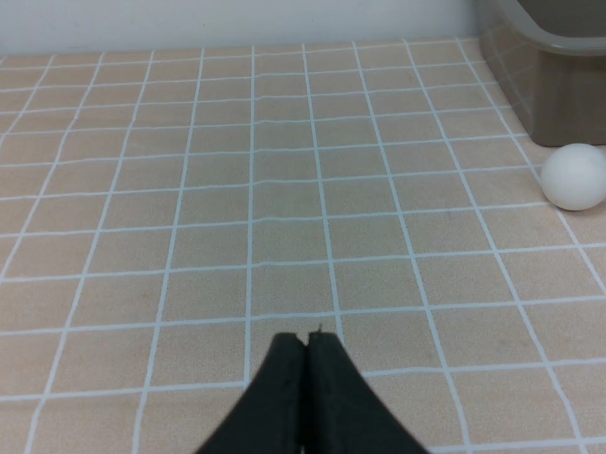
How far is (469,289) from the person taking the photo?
309 millimetres

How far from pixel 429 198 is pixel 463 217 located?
26 millimetres

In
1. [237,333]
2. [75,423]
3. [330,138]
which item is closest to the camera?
[75,423]

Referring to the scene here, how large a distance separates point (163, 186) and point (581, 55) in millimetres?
267

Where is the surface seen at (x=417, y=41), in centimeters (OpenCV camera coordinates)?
(10.8, -17.6, 54.4)

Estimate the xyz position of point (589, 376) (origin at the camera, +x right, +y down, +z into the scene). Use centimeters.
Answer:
(13.2, 6.9, 26.6)

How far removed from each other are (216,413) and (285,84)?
312mm

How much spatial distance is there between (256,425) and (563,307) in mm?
259

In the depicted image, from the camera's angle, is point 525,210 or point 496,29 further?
point 496,29

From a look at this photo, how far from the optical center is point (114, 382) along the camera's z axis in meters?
0.271

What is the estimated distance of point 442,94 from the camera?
1.531 ft

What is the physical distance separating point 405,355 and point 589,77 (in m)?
0.211

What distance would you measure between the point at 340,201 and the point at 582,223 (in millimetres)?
145

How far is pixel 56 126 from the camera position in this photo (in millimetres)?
447

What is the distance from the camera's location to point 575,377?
266 mm

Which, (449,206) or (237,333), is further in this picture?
(449,206)

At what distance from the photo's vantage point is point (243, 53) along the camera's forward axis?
1.756 feet

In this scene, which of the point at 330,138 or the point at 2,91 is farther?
the point at 2,91

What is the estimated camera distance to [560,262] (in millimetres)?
322

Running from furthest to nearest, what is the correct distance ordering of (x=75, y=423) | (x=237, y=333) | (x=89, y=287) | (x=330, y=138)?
1. (x=330, y=138)
2. (x=89, y=287)
3. (x=237, y=333)
4. (x=75, y=423)

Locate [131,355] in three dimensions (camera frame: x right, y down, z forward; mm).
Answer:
(-85, 64, 282)

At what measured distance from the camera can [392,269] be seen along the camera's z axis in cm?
32.1

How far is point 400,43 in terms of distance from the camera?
54.0 cm
